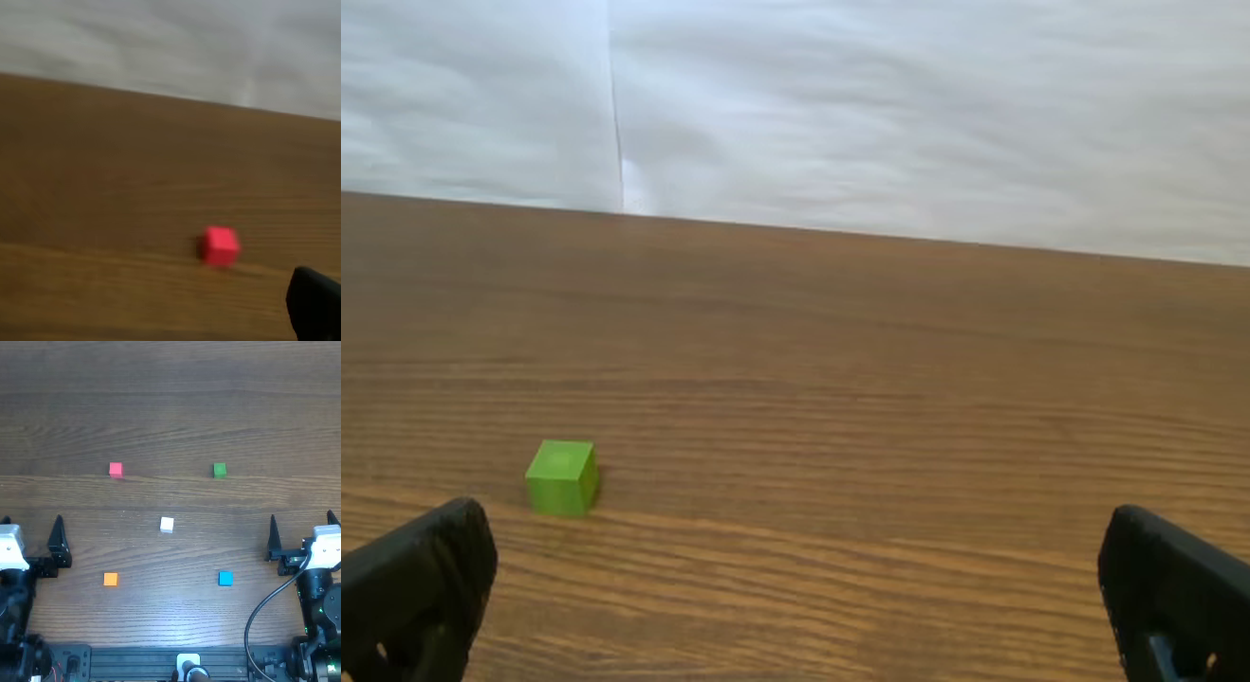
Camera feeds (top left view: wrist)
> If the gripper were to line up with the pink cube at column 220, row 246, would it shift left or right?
right
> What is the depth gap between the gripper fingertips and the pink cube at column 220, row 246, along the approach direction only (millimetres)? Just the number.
180
